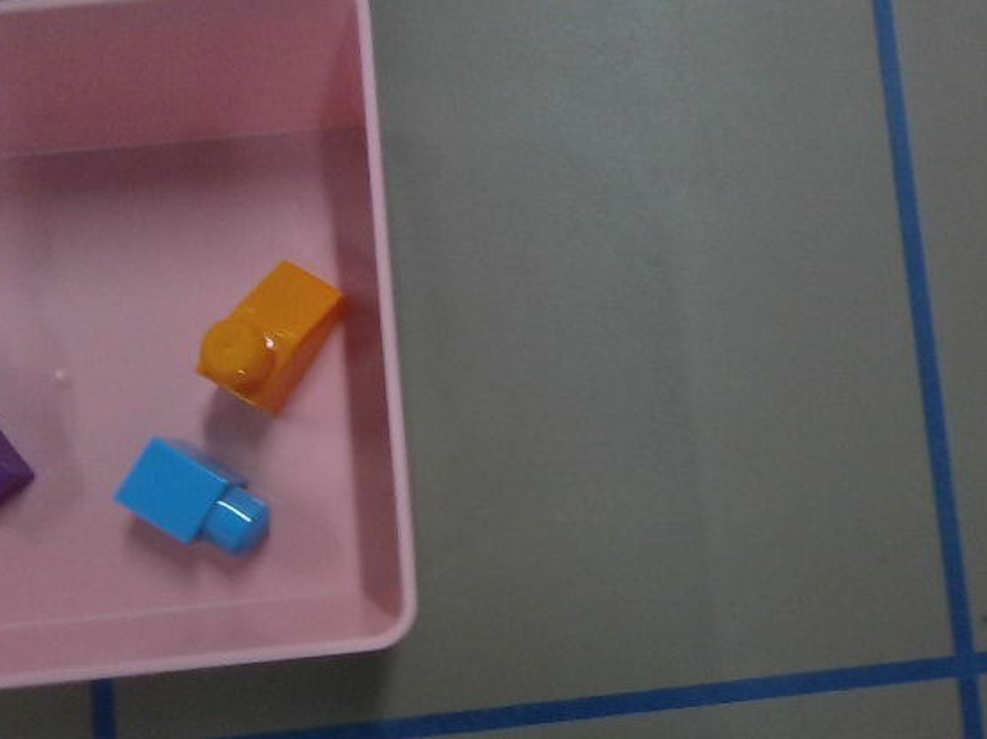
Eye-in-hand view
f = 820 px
From what you can see, is the orange block seen at x=259, y=352 narrow enough to fit between fingers opened to 3 inches? Return JSON. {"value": true}
Picture the camera frozen in place: which way must the orange block seen at x=259, y=352 move to reach the horizontal centre of the image? Return JSON. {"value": "right"}
